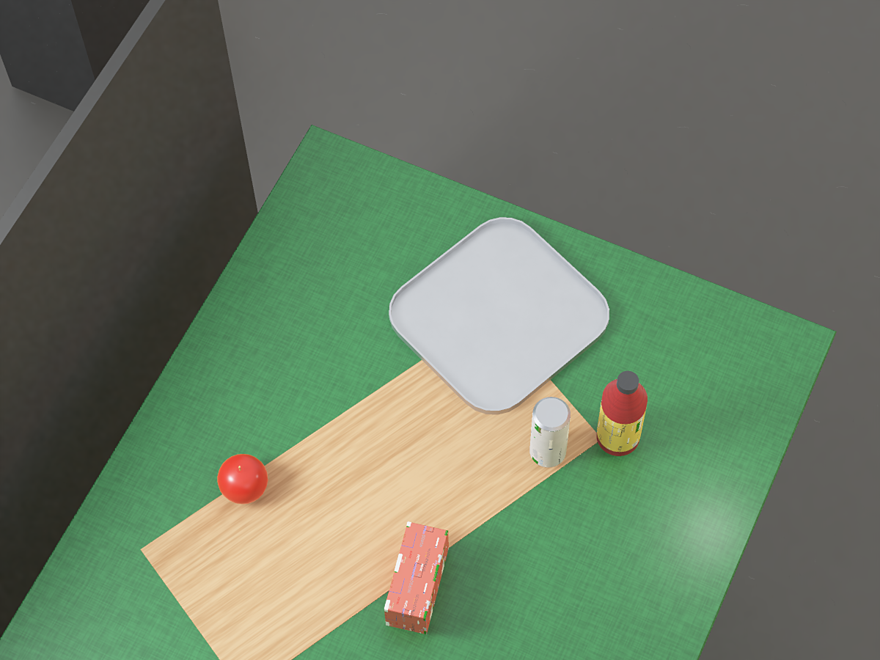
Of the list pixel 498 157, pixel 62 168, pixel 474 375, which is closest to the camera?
pixel 62 168

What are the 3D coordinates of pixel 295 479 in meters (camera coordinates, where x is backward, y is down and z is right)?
(-2.662, 0.217, -0.210)

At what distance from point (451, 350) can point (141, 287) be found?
54.0 cm

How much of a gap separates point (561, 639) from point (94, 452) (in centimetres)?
91.2

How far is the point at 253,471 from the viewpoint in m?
2.60

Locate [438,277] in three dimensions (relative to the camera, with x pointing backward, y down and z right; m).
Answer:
(-2.812, -0.080, -0.003)

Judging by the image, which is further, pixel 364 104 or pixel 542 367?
pixel 364 104

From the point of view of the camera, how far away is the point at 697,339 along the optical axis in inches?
108.76

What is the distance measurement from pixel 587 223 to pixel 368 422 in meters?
1.32

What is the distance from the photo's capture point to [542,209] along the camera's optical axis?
3920 mm

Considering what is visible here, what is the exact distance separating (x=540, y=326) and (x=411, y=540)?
0.42 meters

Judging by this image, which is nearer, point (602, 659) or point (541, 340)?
point (602, 659)

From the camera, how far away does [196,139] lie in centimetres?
292.3

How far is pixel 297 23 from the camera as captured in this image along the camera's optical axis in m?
4.16

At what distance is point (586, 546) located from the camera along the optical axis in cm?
261.0

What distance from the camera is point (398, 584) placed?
2514mm

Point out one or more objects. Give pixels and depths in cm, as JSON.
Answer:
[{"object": "can", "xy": [549, 432], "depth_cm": 255.4}, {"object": "box", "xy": [416, 578], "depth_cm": 251.8}]

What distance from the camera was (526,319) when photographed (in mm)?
2777
